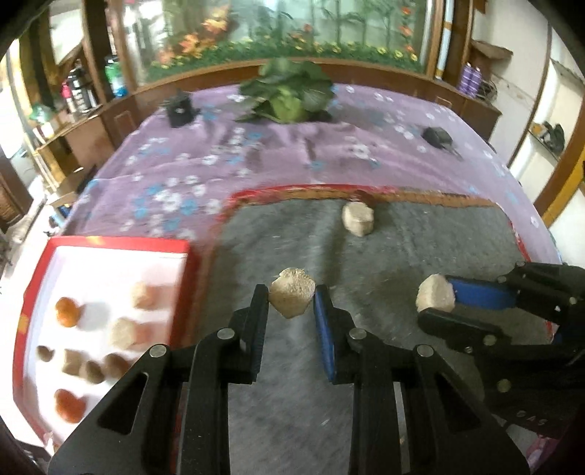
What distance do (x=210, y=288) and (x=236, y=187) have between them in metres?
0.125

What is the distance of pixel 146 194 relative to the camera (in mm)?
257

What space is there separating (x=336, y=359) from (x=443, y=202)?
9.74 inches

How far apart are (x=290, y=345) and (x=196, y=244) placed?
129 mm

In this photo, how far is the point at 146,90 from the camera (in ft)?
2.907

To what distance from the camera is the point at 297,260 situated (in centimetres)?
19.0

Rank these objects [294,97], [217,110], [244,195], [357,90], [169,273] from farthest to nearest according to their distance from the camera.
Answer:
[357,90] → [217,110] → [294,97] → [244,195] → [169,273]

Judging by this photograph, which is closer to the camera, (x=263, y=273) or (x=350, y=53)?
(x=263, y=273)

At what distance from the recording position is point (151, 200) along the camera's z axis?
249mm

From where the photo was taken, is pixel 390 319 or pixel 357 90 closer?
pixel 390 319

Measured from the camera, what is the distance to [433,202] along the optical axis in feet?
0.742

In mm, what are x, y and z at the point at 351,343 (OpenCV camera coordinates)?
(22, 38, 73)

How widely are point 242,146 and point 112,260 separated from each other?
0.237 metres

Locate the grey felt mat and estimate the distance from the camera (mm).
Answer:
[402, 255], 191 mm

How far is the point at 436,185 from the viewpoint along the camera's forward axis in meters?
0.252

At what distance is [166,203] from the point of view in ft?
0.798

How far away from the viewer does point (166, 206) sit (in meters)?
0.240

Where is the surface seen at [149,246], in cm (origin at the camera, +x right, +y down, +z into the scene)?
(-13.5, 0.8, 18.6)

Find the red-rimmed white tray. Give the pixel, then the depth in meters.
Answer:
(109,252), 0.197 meters
